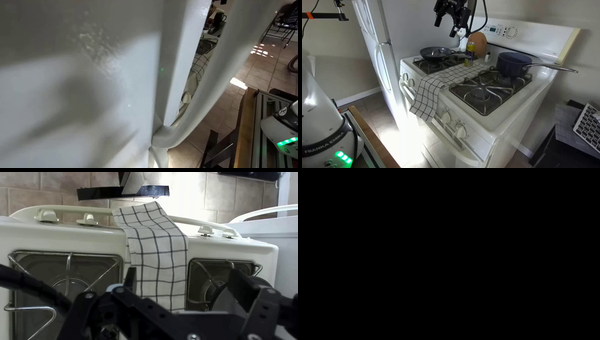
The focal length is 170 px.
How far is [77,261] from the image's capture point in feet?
1.19

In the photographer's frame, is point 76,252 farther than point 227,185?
No

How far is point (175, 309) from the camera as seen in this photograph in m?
0.44

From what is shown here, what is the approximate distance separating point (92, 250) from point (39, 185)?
3.272ft

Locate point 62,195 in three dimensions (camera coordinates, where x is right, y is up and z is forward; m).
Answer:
(-0.565, 0.400, 1.110)

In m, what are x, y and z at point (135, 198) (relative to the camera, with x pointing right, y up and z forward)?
(-0.107, 0.418, 1.235)

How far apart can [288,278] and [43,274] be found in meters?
0.65

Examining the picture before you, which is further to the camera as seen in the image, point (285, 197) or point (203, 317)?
point (285, 197)

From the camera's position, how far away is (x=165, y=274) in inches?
16.36

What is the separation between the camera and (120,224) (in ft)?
1.49

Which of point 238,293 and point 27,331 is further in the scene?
point 27,331

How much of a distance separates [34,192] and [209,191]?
1.24 m

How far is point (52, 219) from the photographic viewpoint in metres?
0.39

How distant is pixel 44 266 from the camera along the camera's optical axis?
1.148 feet

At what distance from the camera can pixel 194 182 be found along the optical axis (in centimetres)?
132.6

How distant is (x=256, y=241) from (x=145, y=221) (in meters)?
0.35

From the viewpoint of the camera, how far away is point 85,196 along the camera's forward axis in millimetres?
1109

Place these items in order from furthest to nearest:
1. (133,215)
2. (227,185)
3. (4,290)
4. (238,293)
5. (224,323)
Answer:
(227,185) → (133,215) → (4,290) → (238,293) → (224,323)

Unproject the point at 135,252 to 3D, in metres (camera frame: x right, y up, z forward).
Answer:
(-0.031, 0.010, 0.382)

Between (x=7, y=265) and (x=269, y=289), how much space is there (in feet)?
1.37

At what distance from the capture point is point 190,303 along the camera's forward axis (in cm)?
45.8

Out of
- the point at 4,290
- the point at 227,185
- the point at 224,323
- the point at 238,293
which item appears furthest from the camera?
the point at 227,185

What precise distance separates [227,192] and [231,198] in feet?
0.22
